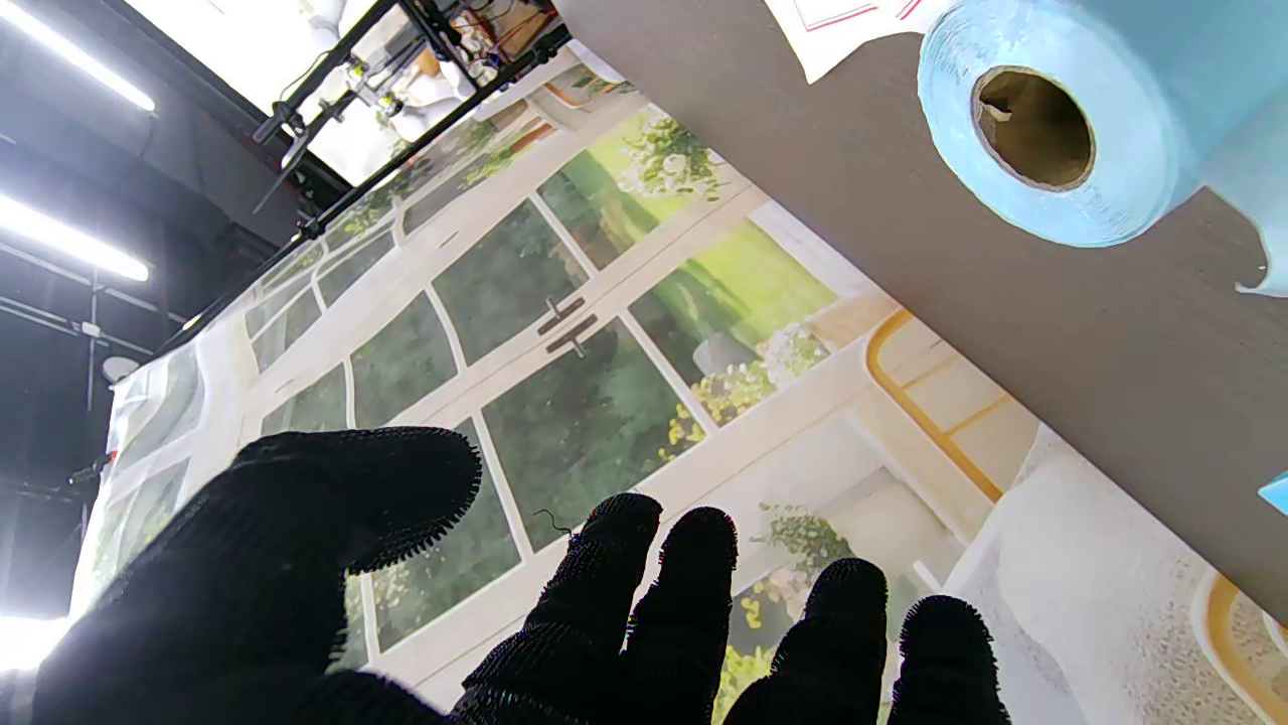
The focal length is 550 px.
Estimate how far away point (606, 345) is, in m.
0.619
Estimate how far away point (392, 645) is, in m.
0.529
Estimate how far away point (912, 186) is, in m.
0.367
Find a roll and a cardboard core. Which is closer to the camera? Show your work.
Roll: pixel (1102, 104), depth ≈ 13.7 cm
Cardboard core: pixel (1030, 122), depth ≈ 16.9 cm
Compare the depths: 13.7 < 16.9
Answer: roll
